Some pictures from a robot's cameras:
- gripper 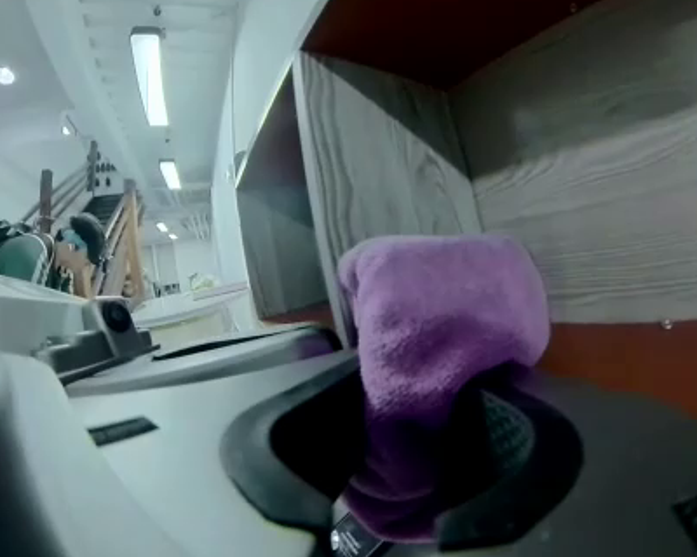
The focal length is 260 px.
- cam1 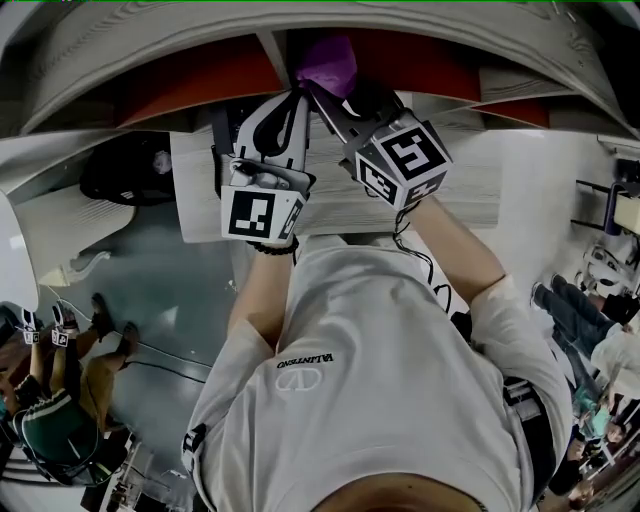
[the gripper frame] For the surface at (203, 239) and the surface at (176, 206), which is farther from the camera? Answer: The surface at (203, 239)
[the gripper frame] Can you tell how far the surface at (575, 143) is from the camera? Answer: 10.5 cm
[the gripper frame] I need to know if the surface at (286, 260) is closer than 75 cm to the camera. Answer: Yes
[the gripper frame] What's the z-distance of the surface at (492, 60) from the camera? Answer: 12.8 cm
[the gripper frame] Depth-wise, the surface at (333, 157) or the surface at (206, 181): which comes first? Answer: The surface at (333, 157)
